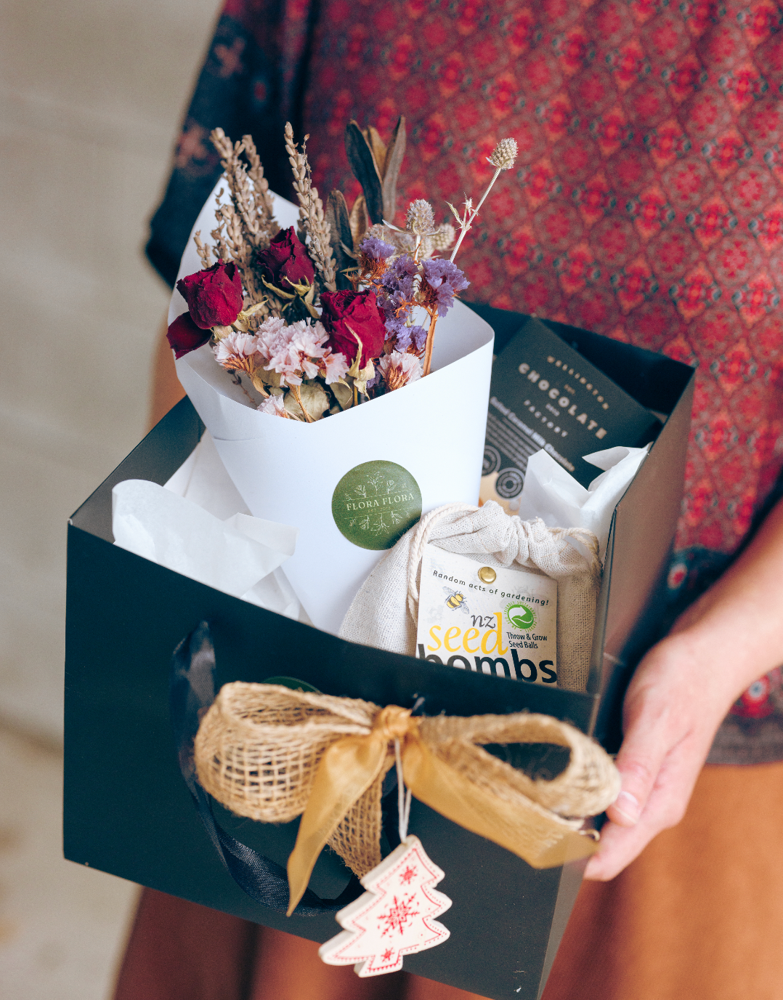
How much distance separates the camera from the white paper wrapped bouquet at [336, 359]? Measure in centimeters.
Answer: That's 43.3 centimeters.
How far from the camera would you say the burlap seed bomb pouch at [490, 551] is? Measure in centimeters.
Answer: 47.0 centimeters or so.
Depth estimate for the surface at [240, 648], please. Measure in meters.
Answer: That's 0.410 meters.
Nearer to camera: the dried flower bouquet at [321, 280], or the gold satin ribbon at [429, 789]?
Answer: Pretty sure it's the gold satin ribbon.
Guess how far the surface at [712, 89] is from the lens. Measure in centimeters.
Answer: It's 57.6 centimeters away.
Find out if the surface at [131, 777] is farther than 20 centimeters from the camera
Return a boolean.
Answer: true
